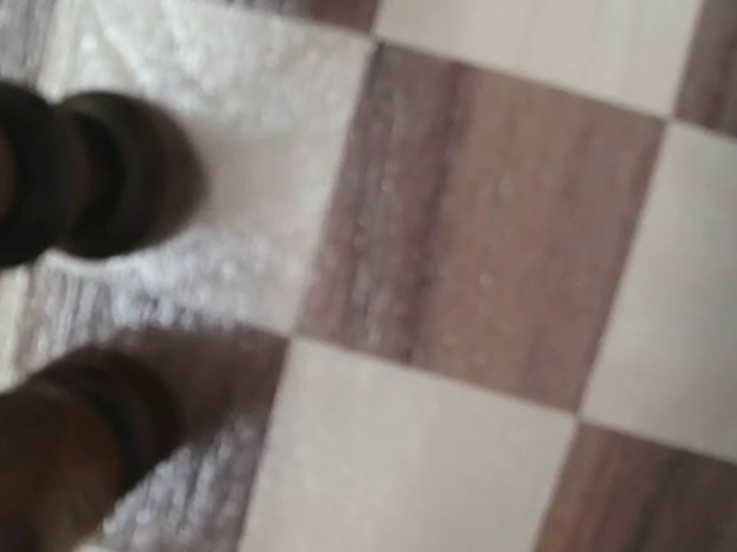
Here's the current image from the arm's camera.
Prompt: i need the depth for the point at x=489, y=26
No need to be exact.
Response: Somewhere near 8 cm.

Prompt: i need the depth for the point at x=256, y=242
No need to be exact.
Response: Somewhere near 9 cm.

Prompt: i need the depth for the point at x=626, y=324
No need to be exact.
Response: Somewhere near 8 cm.

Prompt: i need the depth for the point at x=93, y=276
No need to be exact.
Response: Somewhere near 9 cm.

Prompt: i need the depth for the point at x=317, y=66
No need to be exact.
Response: Somewhere near 8 cm.

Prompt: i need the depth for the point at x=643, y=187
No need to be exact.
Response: Somewhere near 8 cm.

